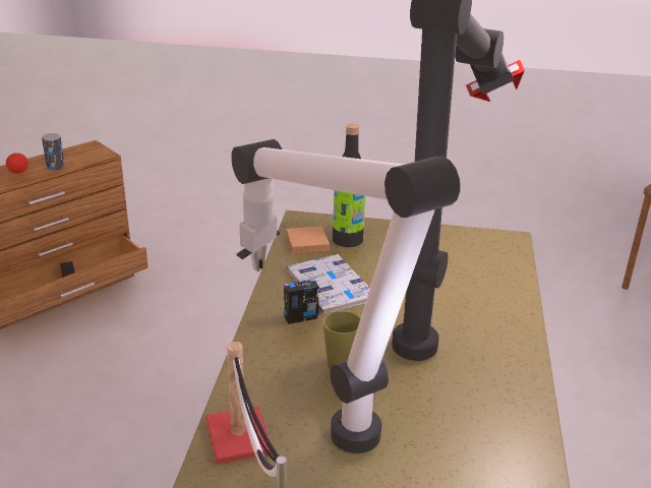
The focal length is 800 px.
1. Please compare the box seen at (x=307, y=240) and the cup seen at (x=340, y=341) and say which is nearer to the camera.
The cup
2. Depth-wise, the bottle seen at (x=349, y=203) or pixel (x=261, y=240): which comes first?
Pixel (x=261, y=240)
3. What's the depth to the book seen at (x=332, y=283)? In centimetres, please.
About 179 cm
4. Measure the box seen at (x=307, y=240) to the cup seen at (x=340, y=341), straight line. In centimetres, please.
About 49 cm
